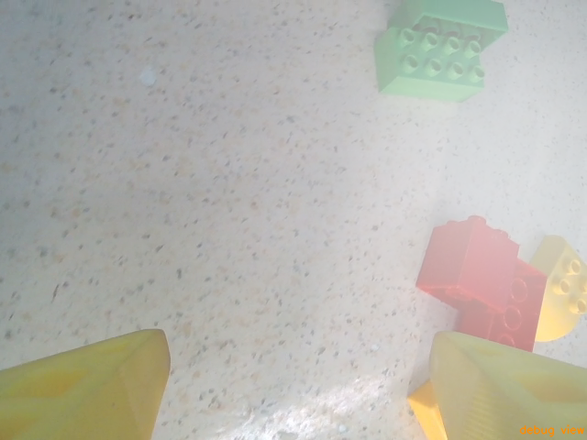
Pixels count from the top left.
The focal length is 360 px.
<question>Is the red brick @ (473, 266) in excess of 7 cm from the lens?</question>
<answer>Yes.</answer>
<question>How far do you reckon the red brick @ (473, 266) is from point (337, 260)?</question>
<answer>6.6 cm.</answer>
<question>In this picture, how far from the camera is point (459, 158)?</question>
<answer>22.5 cm.</answer>
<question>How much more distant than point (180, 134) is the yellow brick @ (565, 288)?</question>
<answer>3.6 cm.</answer>
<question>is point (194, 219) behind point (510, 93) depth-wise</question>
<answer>No.</answer>
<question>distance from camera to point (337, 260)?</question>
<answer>18.5 cm.</answer>
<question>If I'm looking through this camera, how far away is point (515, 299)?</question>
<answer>19.0 cm.</answer>
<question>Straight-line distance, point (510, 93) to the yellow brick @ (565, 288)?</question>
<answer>13.7 cm.</answer>
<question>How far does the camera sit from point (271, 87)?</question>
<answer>19.0 cm.</answer>
